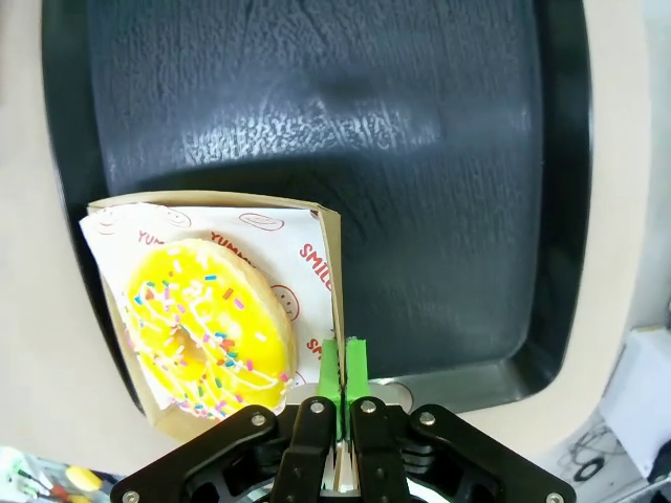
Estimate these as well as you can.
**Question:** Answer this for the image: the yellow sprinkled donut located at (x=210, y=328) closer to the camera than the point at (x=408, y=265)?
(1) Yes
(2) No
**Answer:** 1

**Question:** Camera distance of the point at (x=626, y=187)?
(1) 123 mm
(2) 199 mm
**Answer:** 2

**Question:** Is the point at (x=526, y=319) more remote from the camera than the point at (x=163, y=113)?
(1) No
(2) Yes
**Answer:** 2

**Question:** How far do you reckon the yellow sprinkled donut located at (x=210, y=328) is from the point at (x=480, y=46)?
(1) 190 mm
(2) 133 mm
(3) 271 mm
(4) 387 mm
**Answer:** 1

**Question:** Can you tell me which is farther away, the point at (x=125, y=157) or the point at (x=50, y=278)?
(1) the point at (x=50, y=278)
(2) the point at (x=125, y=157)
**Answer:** 1

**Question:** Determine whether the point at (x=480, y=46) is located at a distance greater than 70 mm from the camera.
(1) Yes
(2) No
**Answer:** 1

